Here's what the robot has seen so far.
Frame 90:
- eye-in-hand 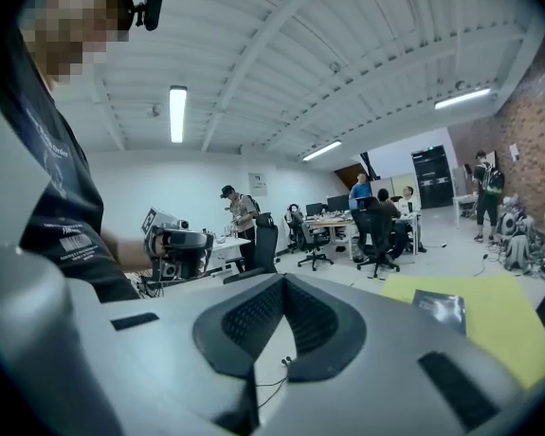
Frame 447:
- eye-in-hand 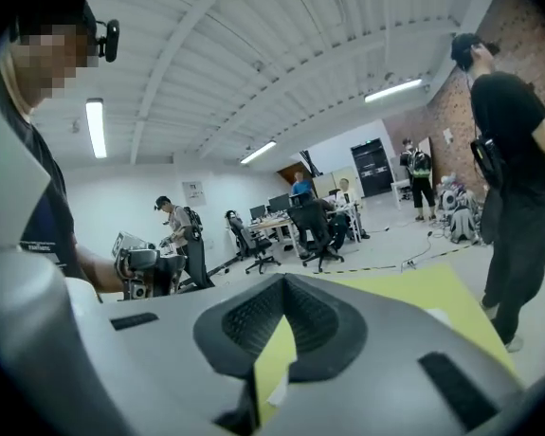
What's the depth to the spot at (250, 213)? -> Maybe 4.31 m.
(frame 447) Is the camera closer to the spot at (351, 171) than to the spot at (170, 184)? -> No.
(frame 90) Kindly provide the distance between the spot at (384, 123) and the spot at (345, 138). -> That's roughly 1.09 m.
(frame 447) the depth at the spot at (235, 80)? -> 1.47 m or so.
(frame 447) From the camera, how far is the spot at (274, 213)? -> 3.67 m or so.
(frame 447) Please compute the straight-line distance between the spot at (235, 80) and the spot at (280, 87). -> I get 0.66 m.
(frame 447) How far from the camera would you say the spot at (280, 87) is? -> I'd estimate 1.65 m.
